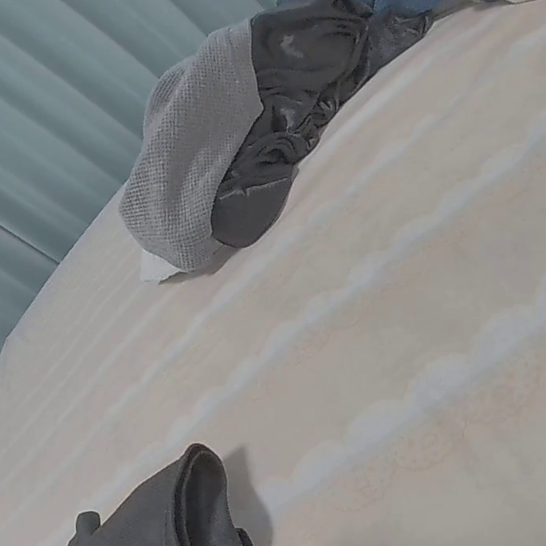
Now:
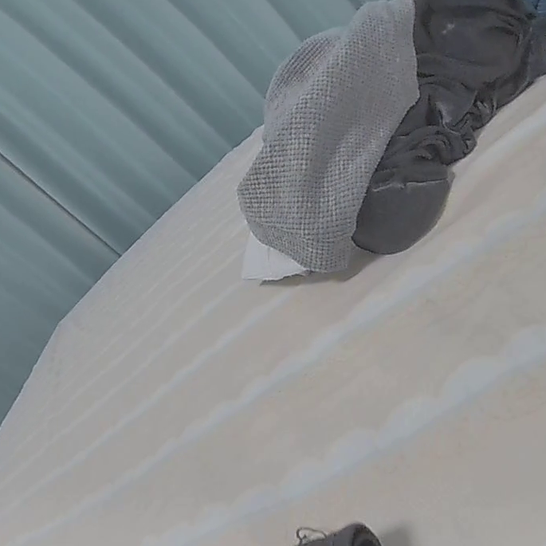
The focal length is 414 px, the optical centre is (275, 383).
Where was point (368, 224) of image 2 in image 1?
[222, 225]
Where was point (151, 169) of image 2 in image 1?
[80, 179]
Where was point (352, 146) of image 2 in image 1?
[202, 163]
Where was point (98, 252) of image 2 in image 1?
[39, 264]
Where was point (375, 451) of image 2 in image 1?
[219, 402]
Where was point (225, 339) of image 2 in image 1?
[133, 334]
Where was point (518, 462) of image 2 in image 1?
[300, 394]
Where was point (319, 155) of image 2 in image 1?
[174, 176]
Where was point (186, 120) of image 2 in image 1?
[105, 126]
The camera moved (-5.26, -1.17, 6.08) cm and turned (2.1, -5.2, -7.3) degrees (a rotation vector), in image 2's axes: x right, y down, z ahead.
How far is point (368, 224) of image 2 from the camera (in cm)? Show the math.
In image 1: (222, 225)
Lens distortion: too large to triangulate
Estimated depth ≈ 23.1 cm
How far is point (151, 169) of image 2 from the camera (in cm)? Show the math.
In image 1: (80, 179)
Lens distortion: too large to triangulate
Estimated depth ≈ 131.0 cm
